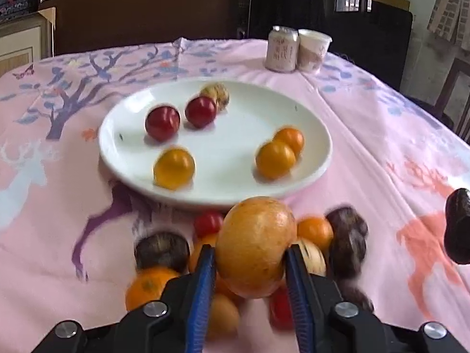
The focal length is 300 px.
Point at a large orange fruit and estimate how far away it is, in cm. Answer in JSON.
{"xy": [256, 246], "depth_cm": 11.3}
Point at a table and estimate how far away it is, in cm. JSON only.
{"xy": [12, 320], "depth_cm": 14.3}
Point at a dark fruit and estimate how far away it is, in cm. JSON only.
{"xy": [461, 228], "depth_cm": 13.4}
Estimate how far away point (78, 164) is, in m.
0.29
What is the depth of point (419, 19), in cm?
135.8
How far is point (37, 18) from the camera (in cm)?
85.6
